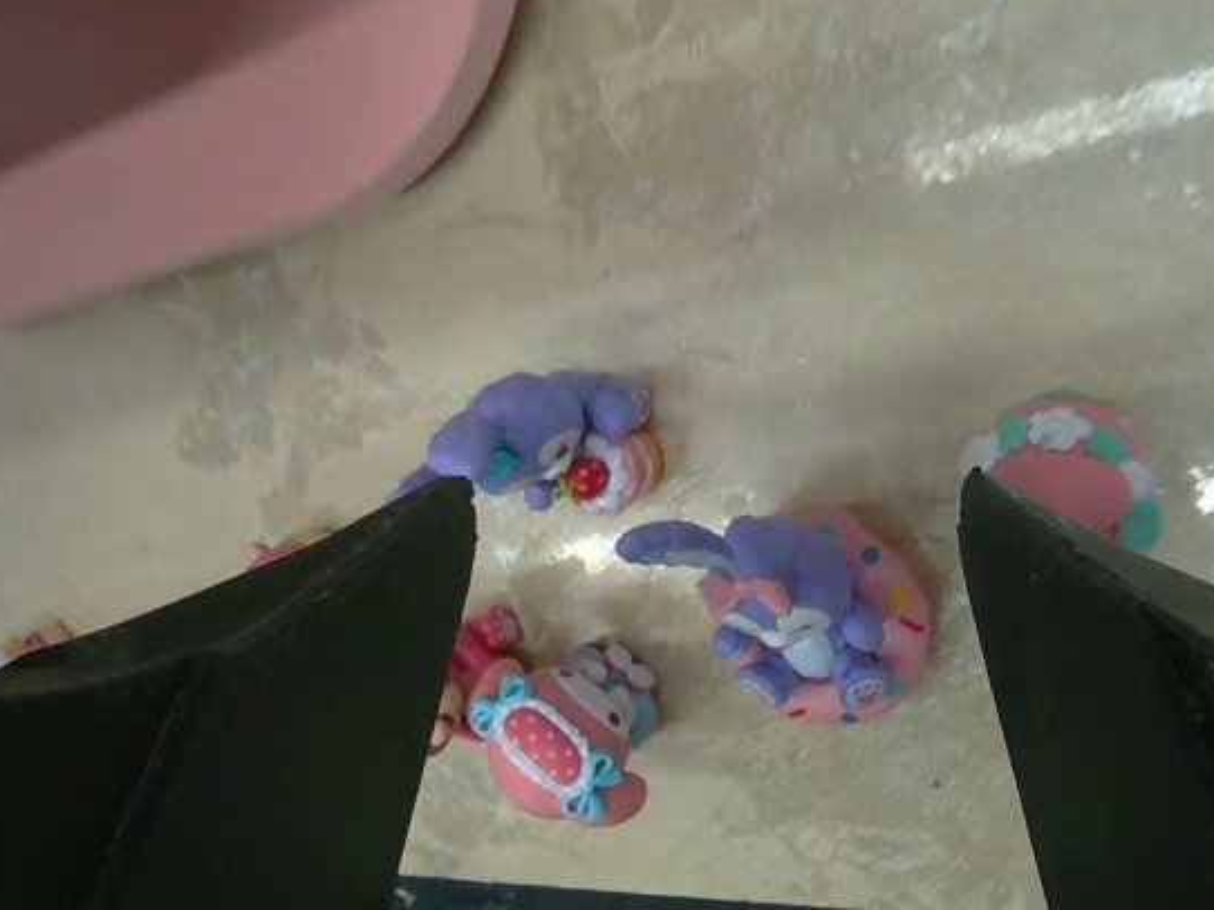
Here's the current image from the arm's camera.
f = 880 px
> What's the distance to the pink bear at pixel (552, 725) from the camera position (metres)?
0.242 metres
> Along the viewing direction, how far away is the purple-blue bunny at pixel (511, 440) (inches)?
9.0 inches
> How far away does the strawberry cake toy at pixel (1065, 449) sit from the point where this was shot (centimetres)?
17.5 centimetres
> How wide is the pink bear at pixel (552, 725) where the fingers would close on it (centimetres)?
4.3 centimetres
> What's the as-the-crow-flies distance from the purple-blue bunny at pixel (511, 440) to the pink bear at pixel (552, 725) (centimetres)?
8.1 centimetres
